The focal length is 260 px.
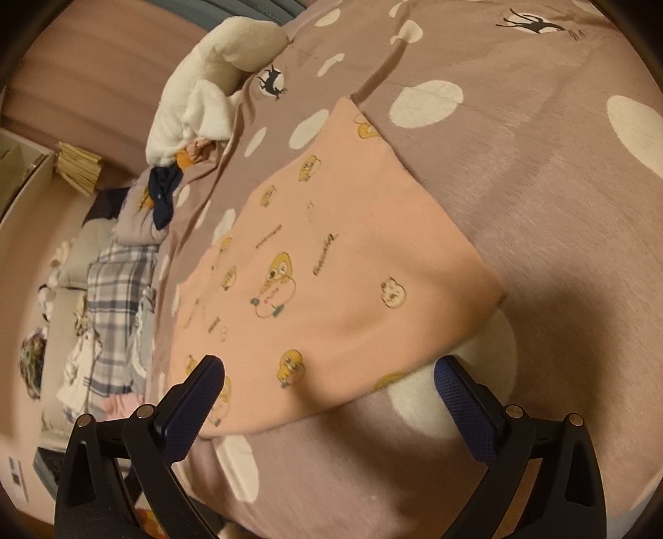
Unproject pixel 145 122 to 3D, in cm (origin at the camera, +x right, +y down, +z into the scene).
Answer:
(-100.9, -88.6, 90.1)

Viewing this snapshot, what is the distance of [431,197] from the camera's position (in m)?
0.12

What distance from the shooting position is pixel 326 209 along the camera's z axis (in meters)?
0.16

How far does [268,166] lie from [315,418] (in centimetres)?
28.8

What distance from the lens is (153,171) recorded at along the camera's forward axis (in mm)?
577

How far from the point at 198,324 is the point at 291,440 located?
0.17m

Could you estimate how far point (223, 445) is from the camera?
0.590 ft

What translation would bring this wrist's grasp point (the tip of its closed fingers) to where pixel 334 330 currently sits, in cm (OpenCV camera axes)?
(0.1, -1.3, 0.1)

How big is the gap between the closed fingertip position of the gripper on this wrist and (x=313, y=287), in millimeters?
41

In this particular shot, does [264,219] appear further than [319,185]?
Yes

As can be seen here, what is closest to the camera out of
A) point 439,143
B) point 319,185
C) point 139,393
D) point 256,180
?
point 439,143

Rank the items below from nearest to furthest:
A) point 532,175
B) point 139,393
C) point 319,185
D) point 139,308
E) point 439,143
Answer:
point 532,175 → point 439,143 → point 319,185 → point 139,393 → point 139,308

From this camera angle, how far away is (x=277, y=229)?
0.643ft

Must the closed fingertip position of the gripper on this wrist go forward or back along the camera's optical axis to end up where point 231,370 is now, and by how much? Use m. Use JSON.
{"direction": "forward", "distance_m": 0.049}

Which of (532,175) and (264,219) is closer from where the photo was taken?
(532,175)

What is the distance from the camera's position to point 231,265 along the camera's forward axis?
9.16 inches

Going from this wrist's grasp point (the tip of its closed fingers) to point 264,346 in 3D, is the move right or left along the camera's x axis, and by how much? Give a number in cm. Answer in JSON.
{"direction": "left", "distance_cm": 4.4}

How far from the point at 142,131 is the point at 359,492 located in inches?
65.32

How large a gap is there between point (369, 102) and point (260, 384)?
0.25 meters

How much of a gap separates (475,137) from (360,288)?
0.11 meters

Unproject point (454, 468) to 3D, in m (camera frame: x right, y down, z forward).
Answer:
(0.051, 0.076, 0.076)

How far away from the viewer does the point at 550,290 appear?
73 millimetres

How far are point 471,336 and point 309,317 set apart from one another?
8.6cm

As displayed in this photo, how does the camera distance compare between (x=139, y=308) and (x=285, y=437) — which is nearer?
(x=285, y=437)

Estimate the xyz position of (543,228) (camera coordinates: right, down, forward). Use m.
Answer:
(0.092, -0.024, 0.080)

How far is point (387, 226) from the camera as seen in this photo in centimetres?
12.5

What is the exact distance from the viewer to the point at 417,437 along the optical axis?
0.303 feet
